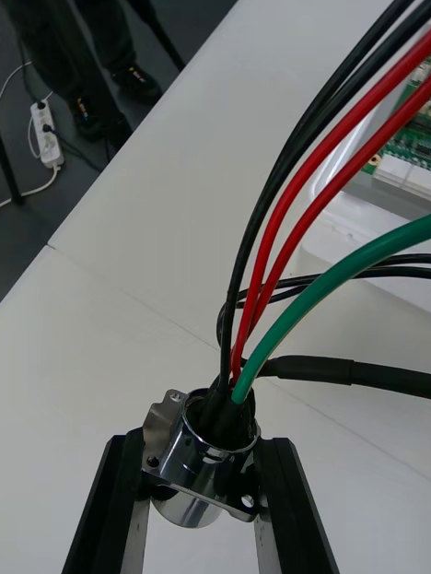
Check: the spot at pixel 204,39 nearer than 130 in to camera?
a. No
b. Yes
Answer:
b
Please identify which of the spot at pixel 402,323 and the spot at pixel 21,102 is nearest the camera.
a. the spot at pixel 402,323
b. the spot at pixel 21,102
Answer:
a
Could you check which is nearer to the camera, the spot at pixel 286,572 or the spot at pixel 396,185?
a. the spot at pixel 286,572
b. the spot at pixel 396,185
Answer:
a
